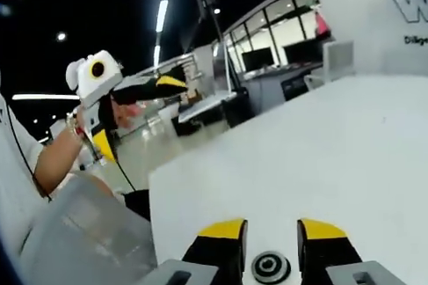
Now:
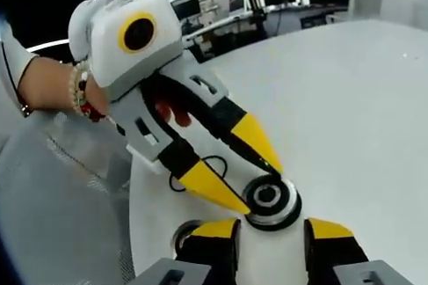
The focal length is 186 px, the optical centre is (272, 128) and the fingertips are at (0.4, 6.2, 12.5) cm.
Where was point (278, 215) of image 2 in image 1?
[276, 275]
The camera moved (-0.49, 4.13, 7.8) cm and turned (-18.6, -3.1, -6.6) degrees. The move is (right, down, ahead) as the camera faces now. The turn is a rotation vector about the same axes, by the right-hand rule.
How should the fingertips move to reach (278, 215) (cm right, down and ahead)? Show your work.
Same point in image 1: (276, 275)
Lens distortion: too large to triangulate
Depth by eye: about 11.3 cm
Right of the camera: about 0.4 cm
Down from the camera: about 5.8 cm
Offset = (right, down, depth) - fingertips = (0.4, 5.8, 11.3) - (0.4, 6.2, 12.5) = (0.0, -0.4, -1.2) cm
Between the fingers? yes
